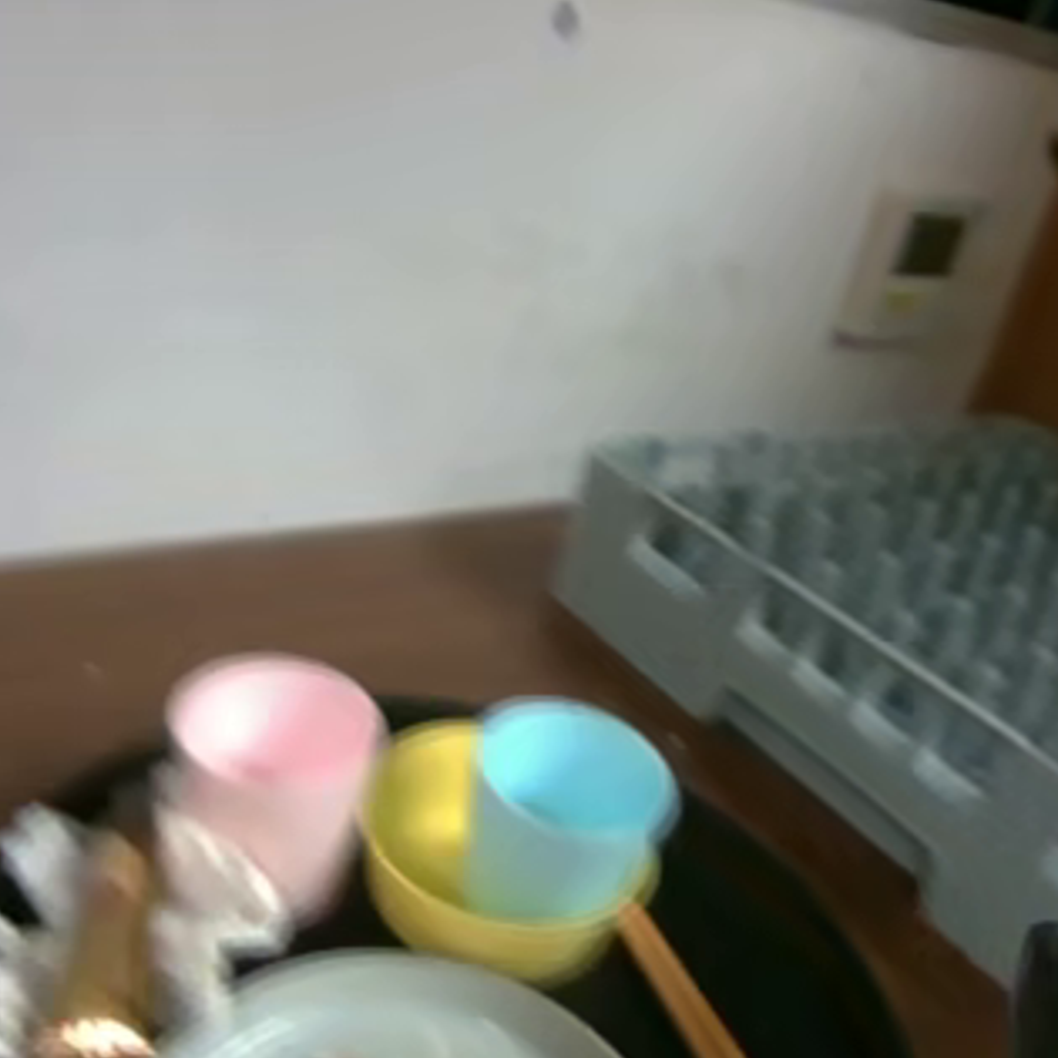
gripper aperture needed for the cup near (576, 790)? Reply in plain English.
In reality, the cup near (576, 790) is 75 mm wide.
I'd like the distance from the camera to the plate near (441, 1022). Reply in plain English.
The distance from the camera to the plate near (441, 1022) is 410 mm.
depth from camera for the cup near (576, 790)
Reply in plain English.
From the lens, the cup near (576, 790) is about 443 mm away.
